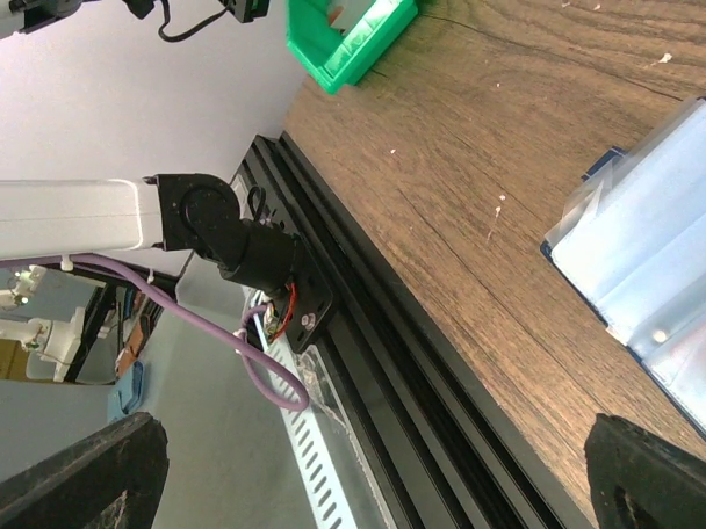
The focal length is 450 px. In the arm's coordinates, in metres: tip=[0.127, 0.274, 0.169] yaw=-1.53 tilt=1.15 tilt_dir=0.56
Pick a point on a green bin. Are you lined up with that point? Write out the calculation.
Green bin: at (337, 58)
Going straight down, the gripper lands at: (651, 478)
Error right in the image ≈ -0.168 m
Error up in the image ≈ 0.380 m
Image right, in the arm's axes = (cos(yaw), sin(yaw)) = (cos(-1.53), sin(-1.53)) = (0.041, -0.999)
Image up, in the arm's axes = (-sin(yaw), cos(yaw)) = (0.999, 0.041)
Move = error right · image right + error up · image up = -0.168 · (0.041, -0.999) + 0.380 · (0.999, 0.041) = (0.373, 0.183) m
Goal = tip + move = (0.127, 0.274) + (0.373, 0.183) = (0.500, 0.457) m
Distance to move = √(0.373² + 0.183²) = 0.415 m
Lined up (within 0.02 m)? 0.415 ≥ 0.02, so no
